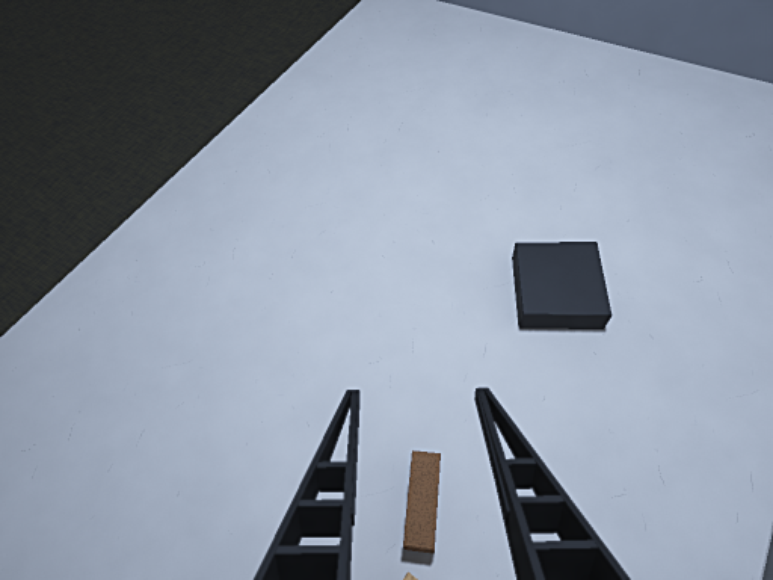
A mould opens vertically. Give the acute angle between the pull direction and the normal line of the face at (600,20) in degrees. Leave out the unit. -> 90
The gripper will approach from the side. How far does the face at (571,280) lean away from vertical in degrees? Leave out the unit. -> 90
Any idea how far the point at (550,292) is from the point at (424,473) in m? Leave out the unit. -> 0.165
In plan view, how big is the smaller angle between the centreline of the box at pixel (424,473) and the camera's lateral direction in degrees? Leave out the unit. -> 83
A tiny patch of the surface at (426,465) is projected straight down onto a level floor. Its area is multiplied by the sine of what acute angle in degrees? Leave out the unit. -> 90
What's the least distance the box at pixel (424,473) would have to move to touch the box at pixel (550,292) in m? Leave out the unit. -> 0.120
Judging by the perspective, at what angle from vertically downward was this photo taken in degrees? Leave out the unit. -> 32
